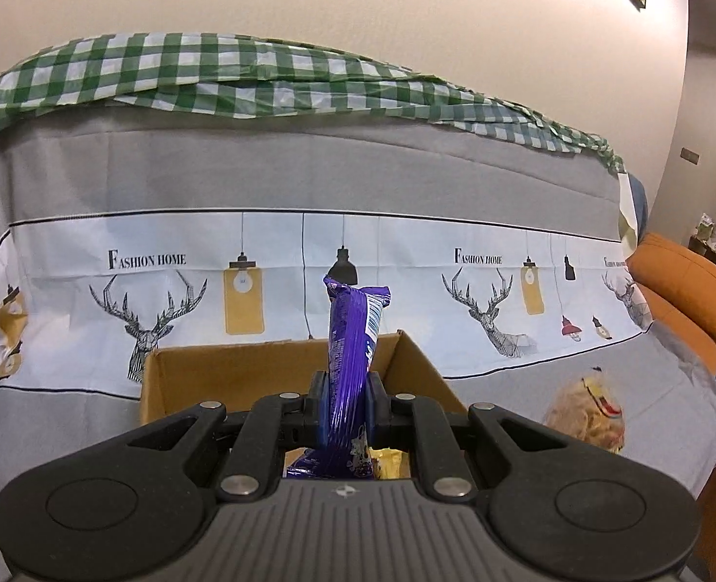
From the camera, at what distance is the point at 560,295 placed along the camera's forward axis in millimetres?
792

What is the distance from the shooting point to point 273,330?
557 mm

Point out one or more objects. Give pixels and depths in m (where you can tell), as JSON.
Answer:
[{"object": "big grey cover", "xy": [309, 172], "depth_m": 0.554}, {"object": "brown cardboard box", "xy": [212, 376], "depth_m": 0.340}, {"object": "orange cushion", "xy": [685, 288]}, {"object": "cream wall", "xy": [358, 5], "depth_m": 0.575}, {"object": "purple snack pack", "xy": [353, 347]}, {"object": "green checked cloth", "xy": [242, 74], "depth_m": 0.453}]

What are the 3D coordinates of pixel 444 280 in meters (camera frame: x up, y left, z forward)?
(0.021, -0.166, 0.681)

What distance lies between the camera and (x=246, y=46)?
0.465 meters

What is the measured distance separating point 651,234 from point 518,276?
89.4cm

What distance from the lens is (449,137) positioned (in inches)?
25.11

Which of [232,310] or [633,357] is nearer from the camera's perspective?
[232,310]

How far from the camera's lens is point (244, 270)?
1.784ft

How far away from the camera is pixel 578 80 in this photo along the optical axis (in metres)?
0.846

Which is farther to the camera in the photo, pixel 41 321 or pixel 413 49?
pixel 413 49

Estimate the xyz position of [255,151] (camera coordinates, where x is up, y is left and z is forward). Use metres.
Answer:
(0.212, 0.154, 0.508)

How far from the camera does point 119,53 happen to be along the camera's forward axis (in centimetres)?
36.9

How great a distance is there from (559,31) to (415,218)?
2.689ft

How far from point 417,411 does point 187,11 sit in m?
0.742

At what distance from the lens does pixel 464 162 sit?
666mm

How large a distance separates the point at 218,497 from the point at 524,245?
830mm
